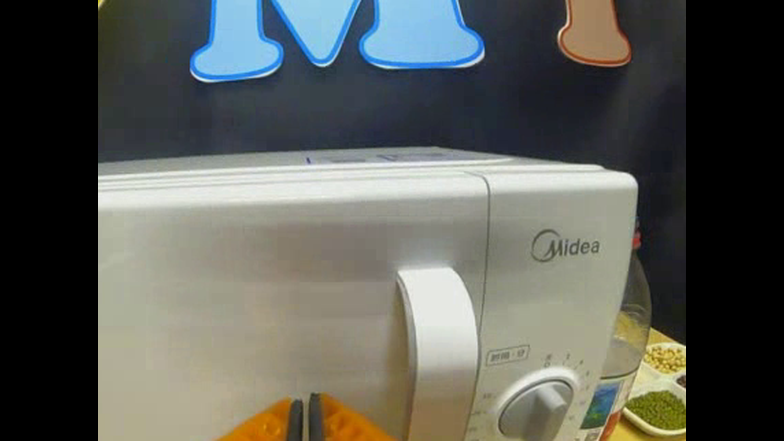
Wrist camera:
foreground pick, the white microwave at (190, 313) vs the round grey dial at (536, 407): The white microwave.
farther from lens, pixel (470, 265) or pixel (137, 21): Pixel (137, 21).
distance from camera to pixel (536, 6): 20 inches.
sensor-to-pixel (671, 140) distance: 23 inches.
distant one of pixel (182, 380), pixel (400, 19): Pixel (400, 19).
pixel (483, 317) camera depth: 6 inches.
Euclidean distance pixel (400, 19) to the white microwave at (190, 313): 18 inches.
